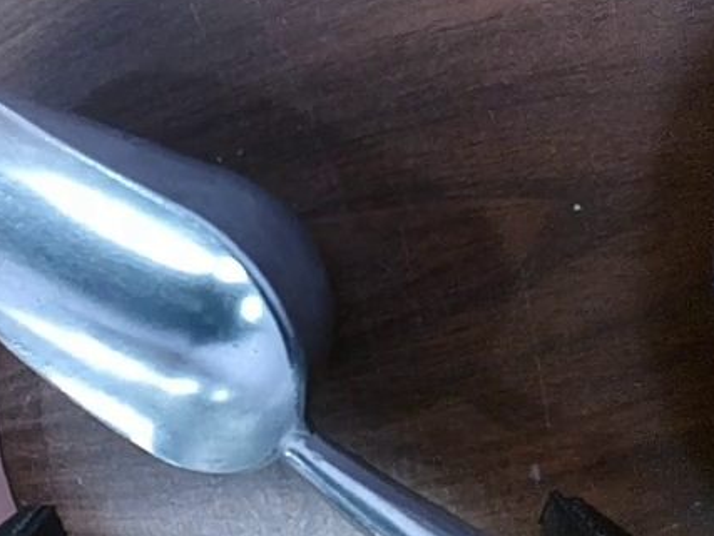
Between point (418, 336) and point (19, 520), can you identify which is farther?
point (418, 336)

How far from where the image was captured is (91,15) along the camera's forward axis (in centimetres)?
13.6

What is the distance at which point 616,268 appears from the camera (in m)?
0.111

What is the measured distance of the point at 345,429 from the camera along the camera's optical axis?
123mm

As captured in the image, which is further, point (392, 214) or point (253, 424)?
point (392, 214)

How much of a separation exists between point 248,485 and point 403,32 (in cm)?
11.1

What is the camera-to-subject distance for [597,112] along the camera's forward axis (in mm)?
110

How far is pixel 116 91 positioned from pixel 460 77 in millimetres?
87

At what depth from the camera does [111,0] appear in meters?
0.134

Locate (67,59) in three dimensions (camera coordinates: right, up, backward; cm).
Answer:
(-8.1, 5.9, -13.8)

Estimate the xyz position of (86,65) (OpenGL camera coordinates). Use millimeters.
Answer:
(-74, 56, -136)

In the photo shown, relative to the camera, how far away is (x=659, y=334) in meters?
0.109

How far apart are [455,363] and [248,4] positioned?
9.7cm

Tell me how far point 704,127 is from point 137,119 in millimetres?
134

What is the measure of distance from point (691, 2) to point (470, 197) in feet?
0.232

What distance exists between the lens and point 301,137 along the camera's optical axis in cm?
12.4

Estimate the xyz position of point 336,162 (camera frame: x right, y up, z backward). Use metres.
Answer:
(-0.004, 0.023, -0.122)

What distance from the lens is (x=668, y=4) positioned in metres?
0.106

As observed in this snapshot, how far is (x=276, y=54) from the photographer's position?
12.5cm

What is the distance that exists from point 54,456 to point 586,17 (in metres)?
0.179
